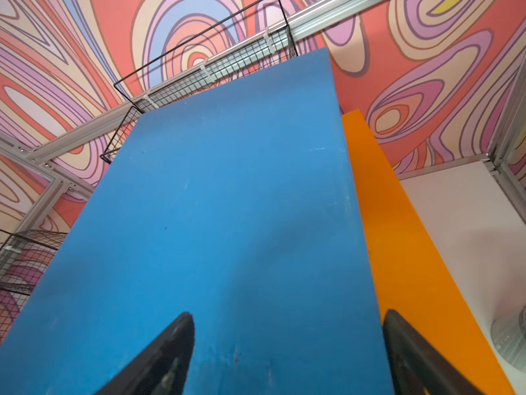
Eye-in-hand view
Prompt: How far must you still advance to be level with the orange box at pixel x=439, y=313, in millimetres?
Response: 59 mm

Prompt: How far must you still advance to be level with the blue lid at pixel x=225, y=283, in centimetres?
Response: 2.7 cm

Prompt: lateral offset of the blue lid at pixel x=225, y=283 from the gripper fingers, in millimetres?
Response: left by 37 mm

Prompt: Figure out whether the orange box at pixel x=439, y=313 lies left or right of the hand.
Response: right

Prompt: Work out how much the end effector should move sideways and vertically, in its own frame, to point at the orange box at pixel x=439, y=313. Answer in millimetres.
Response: right by 119 mm / down by 70 mm

